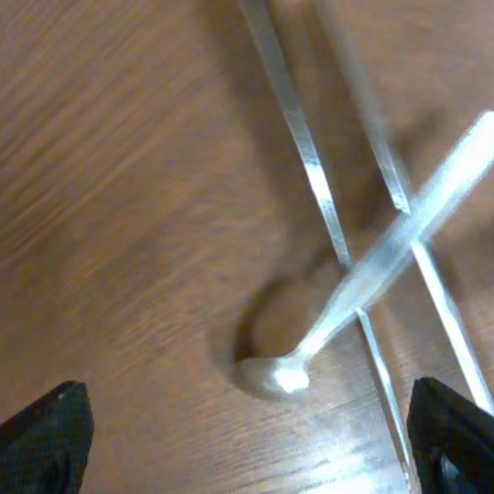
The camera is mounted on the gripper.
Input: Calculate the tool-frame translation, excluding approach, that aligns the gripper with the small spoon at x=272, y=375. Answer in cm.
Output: 0.8 centimetres to the right, 5.8 centimetres down.
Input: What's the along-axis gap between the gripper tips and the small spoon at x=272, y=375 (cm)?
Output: 7.2 centimetres.
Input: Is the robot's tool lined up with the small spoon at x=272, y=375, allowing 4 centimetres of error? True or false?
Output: False.
